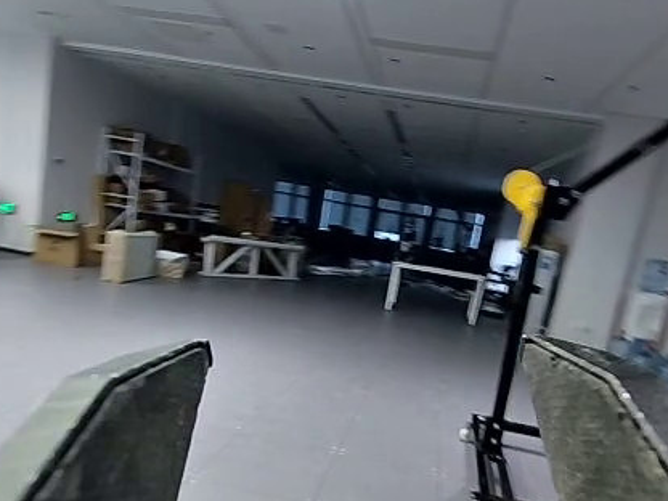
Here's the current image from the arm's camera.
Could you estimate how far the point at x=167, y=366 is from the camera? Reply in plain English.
Relative to the camera, the point at x=167, y=366 sits at a depth of 82 millimetres.

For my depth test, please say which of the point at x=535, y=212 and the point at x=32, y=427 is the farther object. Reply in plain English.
Measured from the camera, the farther of the point at x=535, y=212 and the point at x=32, y=427 is the point at x=535, y=212.

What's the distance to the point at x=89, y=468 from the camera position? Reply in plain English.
Along the camera's viewing axis, the point at x=89, y=468 is 60 millimetres out.

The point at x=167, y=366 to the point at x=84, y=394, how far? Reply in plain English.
The distance from the point at x=167, y=366 to the point at x=84, y=394 is 17 millimetres.

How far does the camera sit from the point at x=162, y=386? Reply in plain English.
The picture puts the point at x=162, y=386 at a depth of 79 millimetres.

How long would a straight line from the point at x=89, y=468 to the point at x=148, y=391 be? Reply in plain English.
The real-world distance between the point at x=89, y=468 and the point at x=148, y=391 is approximately 16 millimetres.

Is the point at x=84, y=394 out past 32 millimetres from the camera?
yep

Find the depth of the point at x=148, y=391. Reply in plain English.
The point at x=148, y=391 is at a depth of 75 millimetres.

